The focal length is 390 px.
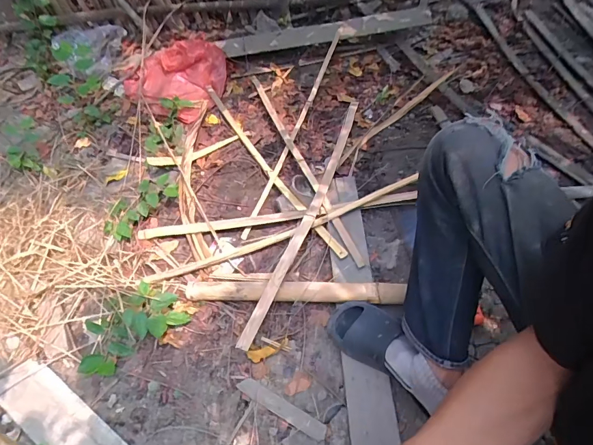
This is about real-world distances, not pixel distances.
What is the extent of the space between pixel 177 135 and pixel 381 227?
0.749m

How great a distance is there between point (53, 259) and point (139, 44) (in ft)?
3.145

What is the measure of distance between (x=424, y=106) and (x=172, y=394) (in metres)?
1.081

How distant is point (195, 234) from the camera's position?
1.073 metres

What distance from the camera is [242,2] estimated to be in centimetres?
145.6

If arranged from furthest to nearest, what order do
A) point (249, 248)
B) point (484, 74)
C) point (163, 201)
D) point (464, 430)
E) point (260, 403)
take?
1. point (484, 74)
2. point (163, 201)
3. point (249, 248)
4. point (260, 403)
5. point (464, 430)

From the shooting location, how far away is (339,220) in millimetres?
1008

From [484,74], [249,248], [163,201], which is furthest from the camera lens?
[484,74]

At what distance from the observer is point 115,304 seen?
0.953 m

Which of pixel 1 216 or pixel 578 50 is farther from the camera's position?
pixel 578 50

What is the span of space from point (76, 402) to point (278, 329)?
1.543 feet

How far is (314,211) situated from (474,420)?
674 mm

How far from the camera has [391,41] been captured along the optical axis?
141.3cm

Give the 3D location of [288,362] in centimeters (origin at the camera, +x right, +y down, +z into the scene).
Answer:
(-1.8, 31.7, 87.2)

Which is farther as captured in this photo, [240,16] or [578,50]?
[240,16]

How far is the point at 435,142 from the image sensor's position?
585 mm

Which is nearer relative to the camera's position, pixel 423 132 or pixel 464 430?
pixel 464 430

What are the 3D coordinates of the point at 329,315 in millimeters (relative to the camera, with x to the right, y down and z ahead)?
(77, 217, 899)

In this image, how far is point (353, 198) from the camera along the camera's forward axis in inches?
42.09

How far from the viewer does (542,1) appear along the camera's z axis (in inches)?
57.74

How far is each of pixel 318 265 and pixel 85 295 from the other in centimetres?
59.2

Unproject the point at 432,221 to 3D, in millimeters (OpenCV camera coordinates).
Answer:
(222, -2, 627)

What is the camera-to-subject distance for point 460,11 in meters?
1.510
